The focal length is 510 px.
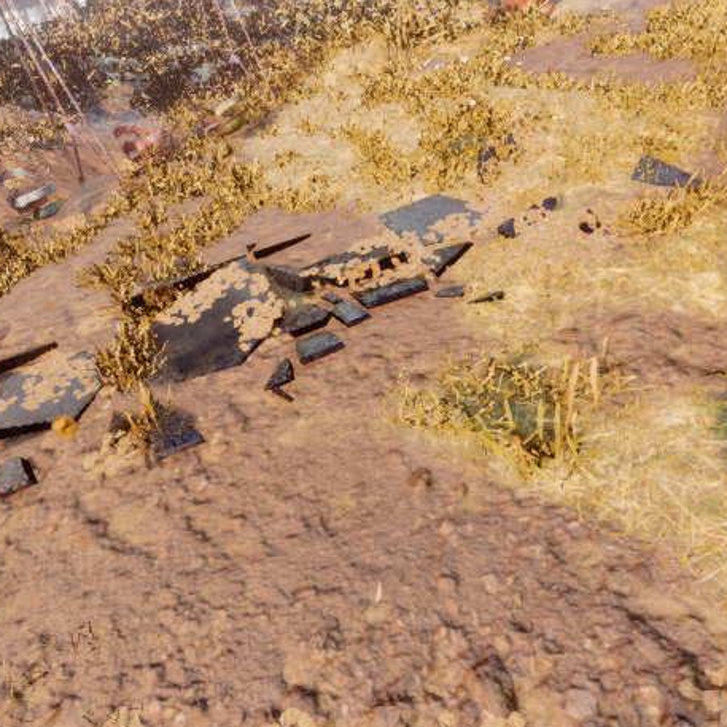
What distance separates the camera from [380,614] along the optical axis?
13.9ft

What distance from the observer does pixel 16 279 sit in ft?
35.8

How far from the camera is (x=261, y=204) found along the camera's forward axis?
1128 centimetres

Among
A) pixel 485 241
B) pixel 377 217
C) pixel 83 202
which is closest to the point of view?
pixel 485 241

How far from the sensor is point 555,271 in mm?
7201

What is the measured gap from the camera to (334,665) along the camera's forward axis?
157 inches

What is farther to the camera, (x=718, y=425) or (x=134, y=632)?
(x=718, y=425)

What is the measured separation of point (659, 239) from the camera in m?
7.33

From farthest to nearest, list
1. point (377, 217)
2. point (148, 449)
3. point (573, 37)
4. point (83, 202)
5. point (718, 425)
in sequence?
point (573, 37)
point (83, 202)
point (377, 217)
point (148, 449)
point (718, 425)

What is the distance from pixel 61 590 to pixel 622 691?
5102mm

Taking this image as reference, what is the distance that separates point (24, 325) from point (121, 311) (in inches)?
85.0

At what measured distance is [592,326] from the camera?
21.1 feet

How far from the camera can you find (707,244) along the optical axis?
7.04m

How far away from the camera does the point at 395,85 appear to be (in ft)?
48.3

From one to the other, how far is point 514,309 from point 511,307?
0.18ft

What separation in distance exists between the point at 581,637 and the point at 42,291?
11.1 m

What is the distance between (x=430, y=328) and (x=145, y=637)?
4.91 metres

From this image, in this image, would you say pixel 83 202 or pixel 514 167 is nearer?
pixel 514 167

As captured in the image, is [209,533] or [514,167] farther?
[514,167]

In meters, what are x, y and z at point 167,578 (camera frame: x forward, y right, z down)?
(4.88, -1.86, 2.03)

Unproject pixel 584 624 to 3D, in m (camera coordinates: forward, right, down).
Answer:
(3.93, 1.68, 1.98)

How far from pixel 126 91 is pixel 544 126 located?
69.8ft

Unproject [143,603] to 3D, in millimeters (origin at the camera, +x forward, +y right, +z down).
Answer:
(4668, -1997, 2177)
